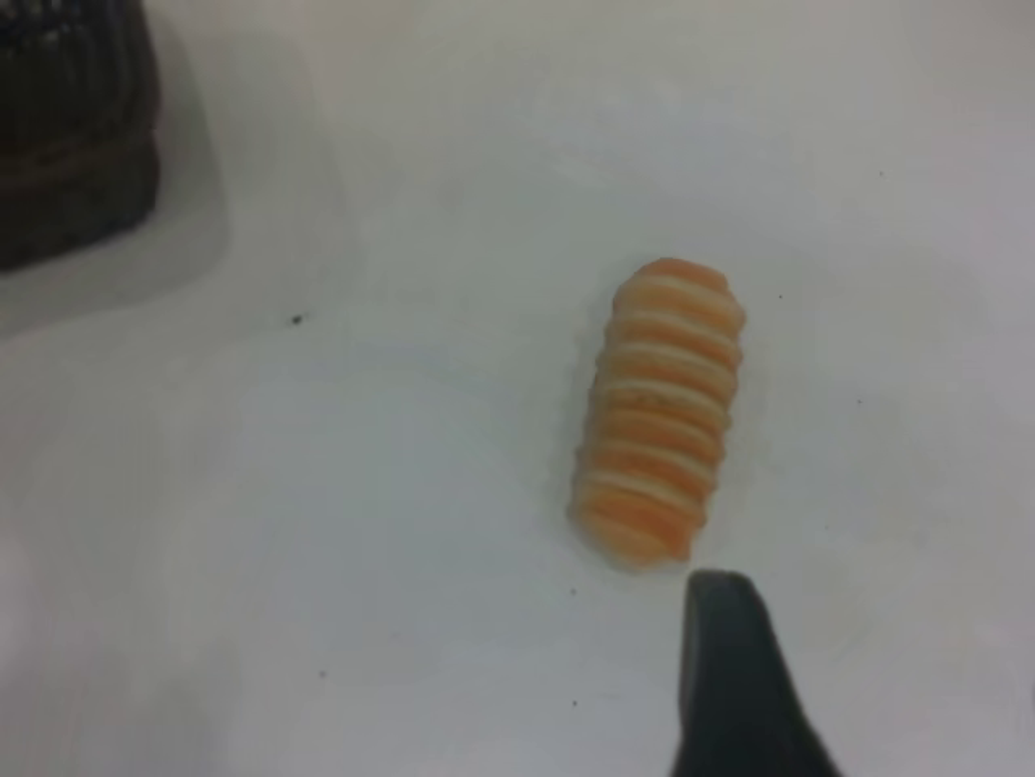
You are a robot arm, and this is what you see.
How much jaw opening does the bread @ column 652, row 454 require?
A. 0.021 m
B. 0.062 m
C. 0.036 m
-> B. 0.062 m
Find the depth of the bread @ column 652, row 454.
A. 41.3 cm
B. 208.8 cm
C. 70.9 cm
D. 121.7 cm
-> A. 41.3 cm
